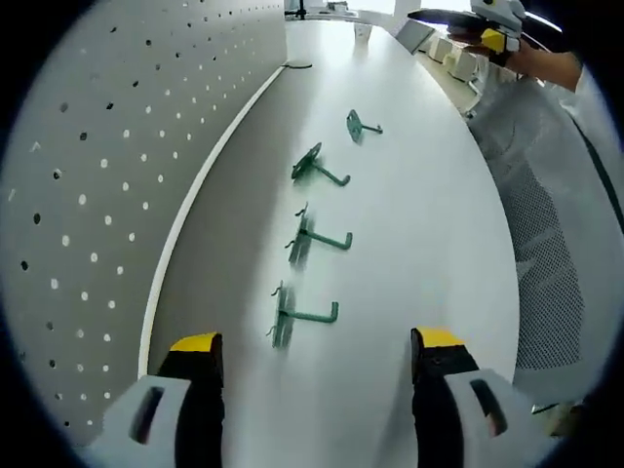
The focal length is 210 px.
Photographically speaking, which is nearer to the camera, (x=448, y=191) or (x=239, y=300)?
(x=239, y=300)

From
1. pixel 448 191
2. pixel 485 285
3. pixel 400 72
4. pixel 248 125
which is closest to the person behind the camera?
pixel 485 285

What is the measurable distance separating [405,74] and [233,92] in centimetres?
39.0

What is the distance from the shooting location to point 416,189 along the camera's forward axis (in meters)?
0.18

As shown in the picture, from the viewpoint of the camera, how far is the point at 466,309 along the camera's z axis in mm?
134

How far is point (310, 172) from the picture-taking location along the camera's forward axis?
0.615 feet

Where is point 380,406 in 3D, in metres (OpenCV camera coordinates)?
(0.047, 0.121, 0.107)

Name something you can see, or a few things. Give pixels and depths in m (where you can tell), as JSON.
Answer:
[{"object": "white table", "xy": [419, 224], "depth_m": 0.165}, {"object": "pegboard", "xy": [88, 156]}]

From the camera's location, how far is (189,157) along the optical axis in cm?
15.7

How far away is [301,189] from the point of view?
179 millimetres

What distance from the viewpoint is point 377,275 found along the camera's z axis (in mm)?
148

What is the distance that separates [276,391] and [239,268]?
96mm

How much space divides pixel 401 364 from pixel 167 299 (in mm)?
192

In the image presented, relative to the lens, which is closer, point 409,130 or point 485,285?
point 485,285

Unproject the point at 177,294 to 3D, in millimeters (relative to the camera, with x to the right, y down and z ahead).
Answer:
(-113, 47, 138)

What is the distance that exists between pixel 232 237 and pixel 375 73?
0.42 m

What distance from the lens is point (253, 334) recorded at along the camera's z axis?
129 millimetres

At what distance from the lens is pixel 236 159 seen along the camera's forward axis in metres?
0.20
